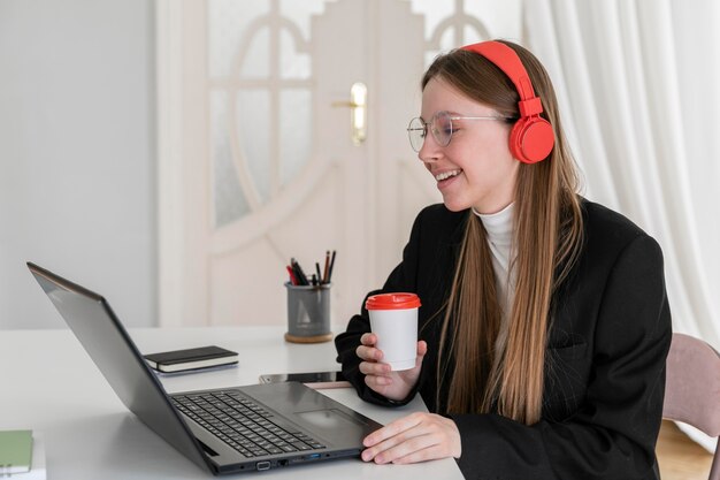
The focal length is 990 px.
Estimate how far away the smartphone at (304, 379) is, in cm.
164.6
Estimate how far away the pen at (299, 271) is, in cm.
200.8
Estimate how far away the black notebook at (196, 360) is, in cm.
171.9
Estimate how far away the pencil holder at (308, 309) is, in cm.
197.7
